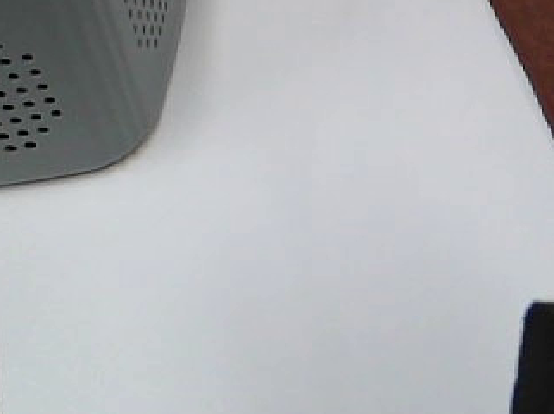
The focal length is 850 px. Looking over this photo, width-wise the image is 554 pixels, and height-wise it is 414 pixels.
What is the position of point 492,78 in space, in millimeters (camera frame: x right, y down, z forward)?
(120, -72, 474)

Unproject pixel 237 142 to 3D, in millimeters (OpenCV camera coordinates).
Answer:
(-22, -36, 471)

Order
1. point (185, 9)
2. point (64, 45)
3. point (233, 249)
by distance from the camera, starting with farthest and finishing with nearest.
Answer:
point (185, 9)
point (233, 249)
point (64, 45)

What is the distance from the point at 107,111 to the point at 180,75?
9.2 cm

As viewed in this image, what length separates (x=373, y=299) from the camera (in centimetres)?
40.7

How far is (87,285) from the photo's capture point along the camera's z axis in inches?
16.99

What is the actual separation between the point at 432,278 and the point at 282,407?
0.093 meters

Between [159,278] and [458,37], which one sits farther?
[458,37]

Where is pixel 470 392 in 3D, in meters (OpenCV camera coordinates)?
(0.083, 0.079, 0.376)

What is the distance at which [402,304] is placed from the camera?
40.4cm

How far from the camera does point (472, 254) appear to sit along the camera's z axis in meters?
0.414

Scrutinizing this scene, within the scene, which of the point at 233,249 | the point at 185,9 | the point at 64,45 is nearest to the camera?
the point at 64,45

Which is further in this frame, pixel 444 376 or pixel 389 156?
pixel 389 156

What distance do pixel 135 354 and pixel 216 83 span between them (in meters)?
0.172

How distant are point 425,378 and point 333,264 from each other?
0.070 metres

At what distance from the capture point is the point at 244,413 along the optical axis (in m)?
0.384

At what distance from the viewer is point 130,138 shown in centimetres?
45.3

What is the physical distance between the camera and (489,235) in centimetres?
41.9

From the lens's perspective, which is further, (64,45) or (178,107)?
(178,107)

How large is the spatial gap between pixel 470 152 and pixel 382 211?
58 millimetres

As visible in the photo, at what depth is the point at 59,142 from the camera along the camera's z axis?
43.5 cm

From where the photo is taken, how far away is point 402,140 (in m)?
0.457

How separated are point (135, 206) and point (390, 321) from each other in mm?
150
